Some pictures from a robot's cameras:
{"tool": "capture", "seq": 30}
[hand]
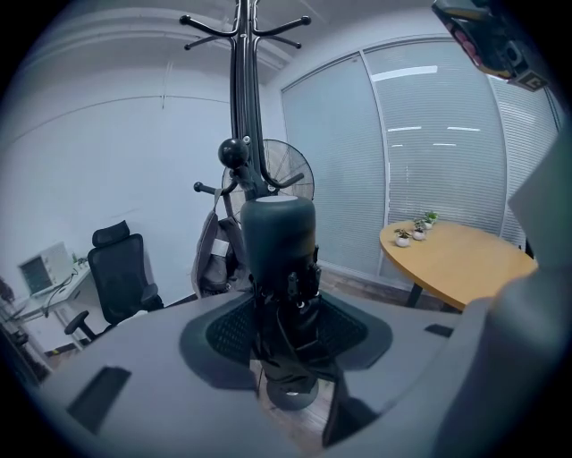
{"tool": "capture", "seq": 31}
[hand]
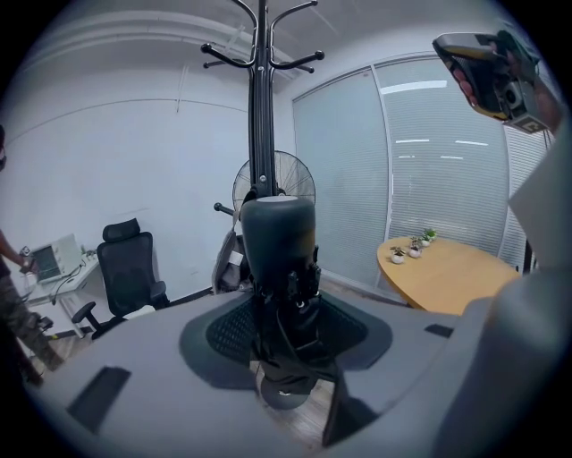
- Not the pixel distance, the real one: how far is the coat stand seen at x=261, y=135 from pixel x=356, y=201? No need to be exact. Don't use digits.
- one thousand two hundred seventy-four millimetres
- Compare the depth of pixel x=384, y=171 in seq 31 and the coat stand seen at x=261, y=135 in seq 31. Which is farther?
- pixel x=384, y=171 in seq 31
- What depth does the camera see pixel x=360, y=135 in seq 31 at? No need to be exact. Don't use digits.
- one thousand forty-four millimetres
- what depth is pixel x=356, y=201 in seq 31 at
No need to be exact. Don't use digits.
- one thousand two hundred forty-eight millimetres
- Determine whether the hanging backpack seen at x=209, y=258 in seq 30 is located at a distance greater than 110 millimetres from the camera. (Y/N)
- Y
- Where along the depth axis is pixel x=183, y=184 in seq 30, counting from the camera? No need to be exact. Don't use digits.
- one thousand forty-eight millimetres
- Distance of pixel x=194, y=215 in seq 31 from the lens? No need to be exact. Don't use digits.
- one thousand one hundred seventy-eight millimetres
